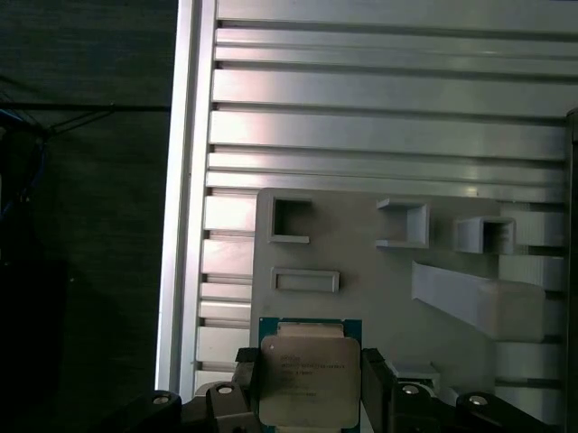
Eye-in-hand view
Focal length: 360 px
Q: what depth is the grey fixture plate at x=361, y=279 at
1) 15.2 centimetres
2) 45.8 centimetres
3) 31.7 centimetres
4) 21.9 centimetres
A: 3) 31.7 centimetres
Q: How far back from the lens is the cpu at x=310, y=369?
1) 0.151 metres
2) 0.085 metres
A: 1) 0.151 metres
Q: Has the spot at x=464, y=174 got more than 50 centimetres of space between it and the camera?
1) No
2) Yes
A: 1) No
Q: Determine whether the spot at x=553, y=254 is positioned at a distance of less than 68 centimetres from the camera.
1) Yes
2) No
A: 1) Yes
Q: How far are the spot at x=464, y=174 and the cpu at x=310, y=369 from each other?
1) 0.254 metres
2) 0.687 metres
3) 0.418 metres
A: 1) 0.254 metres
